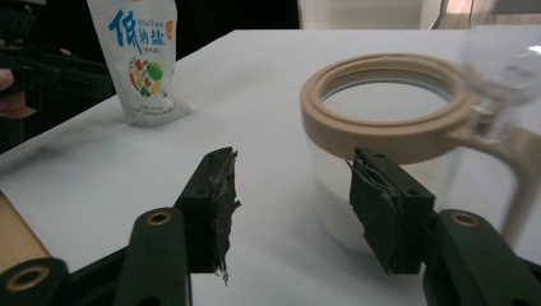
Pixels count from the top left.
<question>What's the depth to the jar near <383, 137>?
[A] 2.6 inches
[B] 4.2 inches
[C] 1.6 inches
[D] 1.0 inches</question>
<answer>[B]</answer>
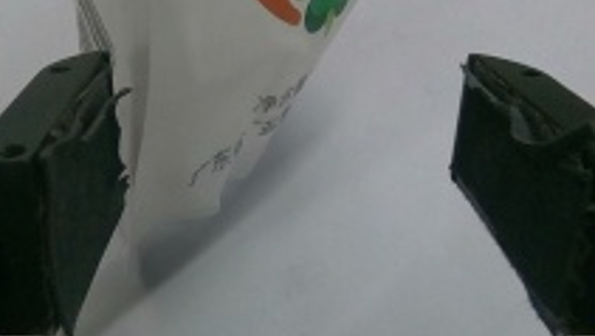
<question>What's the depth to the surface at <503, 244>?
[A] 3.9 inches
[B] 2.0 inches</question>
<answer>[A]</answer>
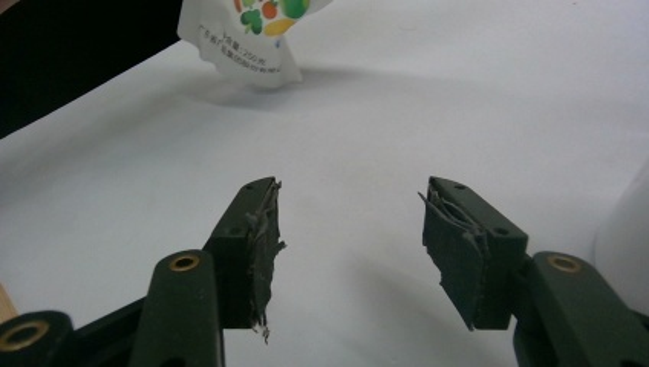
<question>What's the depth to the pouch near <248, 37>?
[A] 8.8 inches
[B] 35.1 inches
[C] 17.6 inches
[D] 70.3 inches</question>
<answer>[A]</answer>
